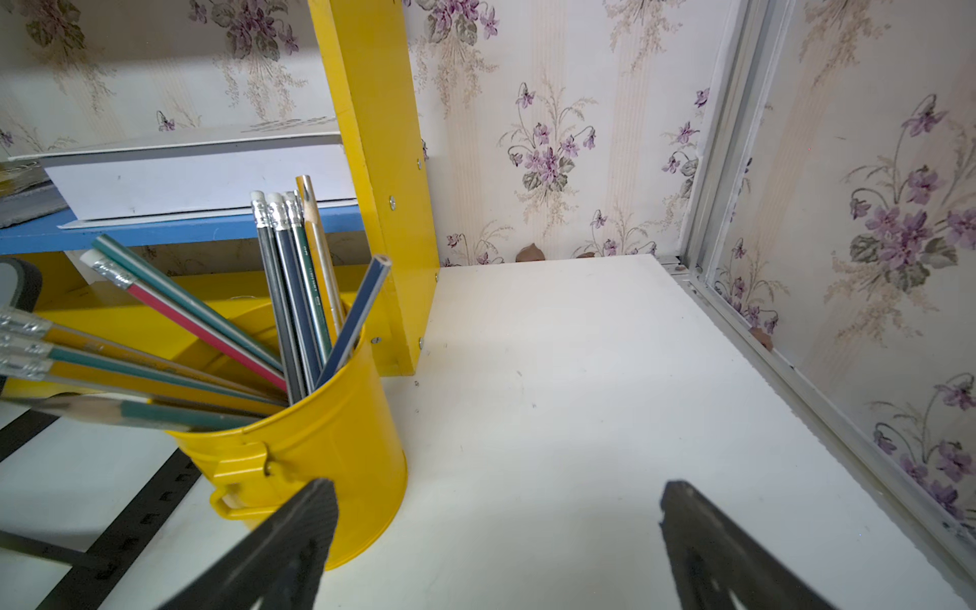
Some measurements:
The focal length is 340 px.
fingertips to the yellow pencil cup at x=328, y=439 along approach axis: 5.0 cm
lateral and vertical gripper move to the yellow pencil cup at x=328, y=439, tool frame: Left 7.5 cm, down 3.3 cm
